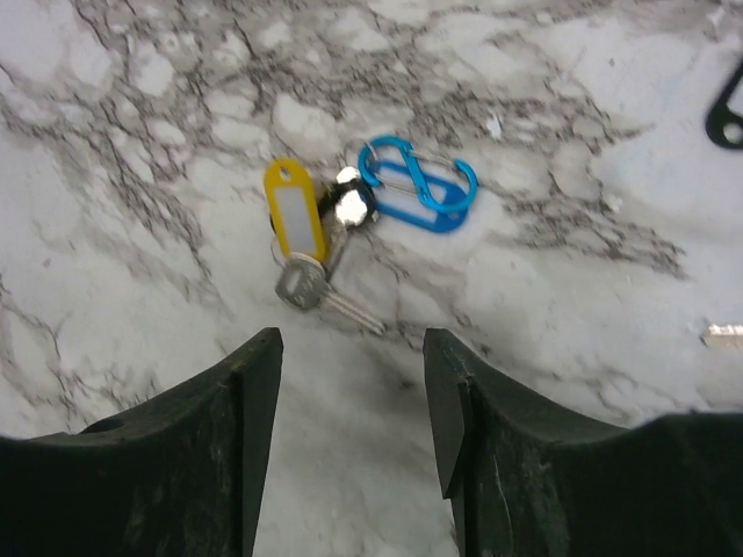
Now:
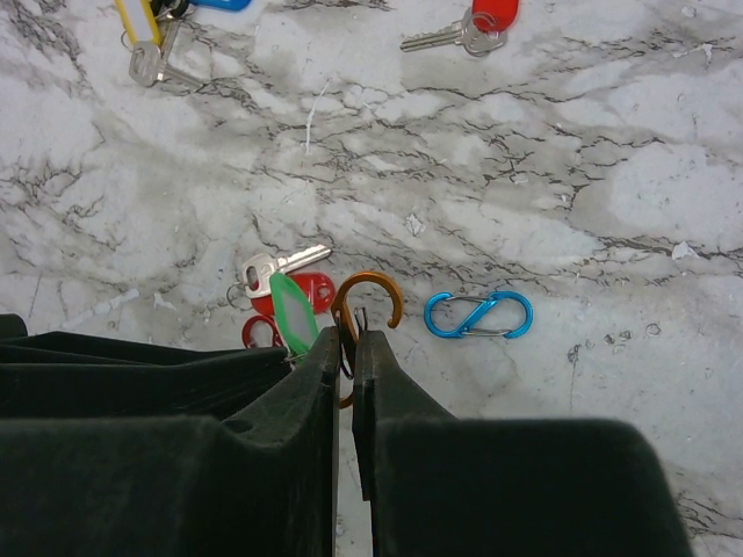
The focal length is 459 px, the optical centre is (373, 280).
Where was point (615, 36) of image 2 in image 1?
out of view
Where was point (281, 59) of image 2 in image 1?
[507, 316]
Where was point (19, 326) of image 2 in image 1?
moved
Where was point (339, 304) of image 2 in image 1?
moved
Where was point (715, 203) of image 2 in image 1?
out of view
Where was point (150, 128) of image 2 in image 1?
[301, 368]
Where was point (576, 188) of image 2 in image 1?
out of view
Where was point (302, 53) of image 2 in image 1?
[540, 314]
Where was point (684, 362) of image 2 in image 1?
out of view
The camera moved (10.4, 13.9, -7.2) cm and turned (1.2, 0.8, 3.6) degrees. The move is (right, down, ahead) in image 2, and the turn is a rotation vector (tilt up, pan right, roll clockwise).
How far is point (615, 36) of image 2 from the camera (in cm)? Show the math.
Match in image 1: out of view, so can't triangulate
Estimated depth: about 21.2 cm
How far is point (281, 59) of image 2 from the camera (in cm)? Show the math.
Match in image 1: (507, 316)
Lens distortion: small
With the camera's turn undone = (507, 316) rotated by (-1.2, -0.8, -3.6) degrees = (503, 317)
Parallax in y = 317 - 59 = 258 px
Pixels from centre = 317 - 280 = 37 px
Depth = (focal length * move down - pixels from centre * move ahead) / parallax = (459 * 13.9 - 37 * (-7.2)) / 258 = (6380.1 - (-266.4)) / 258 = 6646.5 / 258 = 25.8 cm
